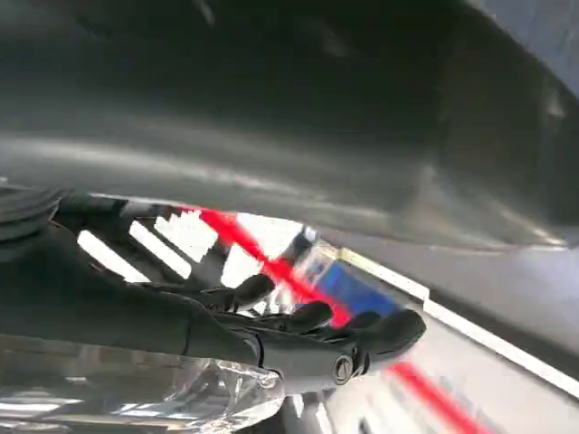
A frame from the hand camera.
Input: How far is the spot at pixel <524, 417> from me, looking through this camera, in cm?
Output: 267.4 centimetres
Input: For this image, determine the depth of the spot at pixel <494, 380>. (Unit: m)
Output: 3.016 metres
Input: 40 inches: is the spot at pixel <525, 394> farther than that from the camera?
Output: Yes
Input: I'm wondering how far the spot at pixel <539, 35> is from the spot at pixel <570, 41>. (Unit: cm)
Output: 8.0 centimetres
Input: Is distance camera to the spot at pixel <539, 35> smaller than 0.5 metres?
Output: No
